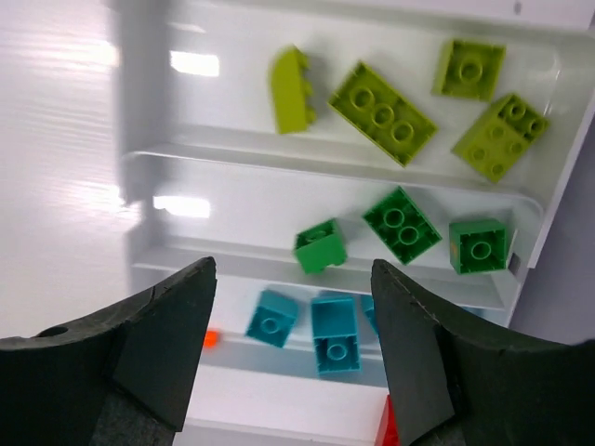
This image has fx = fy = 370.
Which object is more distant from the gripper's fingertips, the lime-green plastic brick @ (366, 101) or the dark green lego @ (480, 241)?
dark green lego
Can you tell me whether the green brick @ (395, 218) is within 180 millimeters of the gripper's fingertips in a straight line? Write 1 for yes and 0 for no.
1
